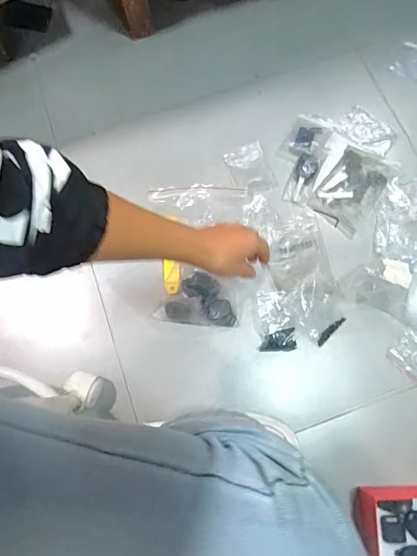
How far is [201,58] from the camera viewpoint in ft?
2.385

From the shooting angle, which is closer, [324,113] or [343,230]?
[343,230]

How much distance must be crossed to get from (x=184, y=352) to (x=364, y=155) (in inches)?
17.79

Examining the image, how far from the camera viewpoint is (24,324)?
25.17 inches

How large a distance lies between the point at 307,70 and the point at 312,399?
585 millimetres

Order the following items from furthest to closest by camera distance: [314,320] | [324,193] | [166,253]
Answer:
1. [324,193]
2. [314,320]
3. [166,253]

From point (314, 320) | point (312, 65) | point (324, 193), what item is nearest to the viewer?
point (314, 320)

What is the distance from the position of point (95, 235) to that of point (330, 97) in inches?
24.26

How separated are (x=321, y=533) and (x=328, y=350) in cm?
47.8

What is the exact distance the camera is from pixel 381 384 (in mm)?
594

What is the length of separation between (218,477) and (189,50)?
29.59 inches

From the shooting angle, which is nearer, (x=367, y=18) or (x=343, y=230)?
(x=343, y=230)

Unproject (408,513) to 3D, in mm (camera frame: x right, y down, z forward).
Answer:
(268, 316, 536)

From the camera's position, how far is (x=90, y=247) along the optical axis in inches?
11.70

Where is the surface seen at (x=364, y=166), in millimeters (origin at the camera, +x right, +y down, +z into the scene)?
(265, -188, 677)

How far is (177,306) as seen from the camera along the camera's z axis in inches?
24.01

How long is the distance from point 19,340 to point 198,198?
0.366 meters

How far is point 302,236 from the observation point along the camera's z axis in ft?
2.160

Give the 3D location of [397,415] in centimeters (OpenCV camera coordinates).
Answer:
(27.5, 20.0, 57.9)

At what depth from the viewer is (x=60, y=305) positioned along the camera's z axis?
645 mm

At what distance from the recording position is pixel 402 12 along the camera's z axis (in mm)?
770

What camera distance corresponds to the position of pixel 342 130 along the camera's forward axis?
2.326 ft

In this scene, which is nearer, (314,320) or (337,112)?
(314,320)
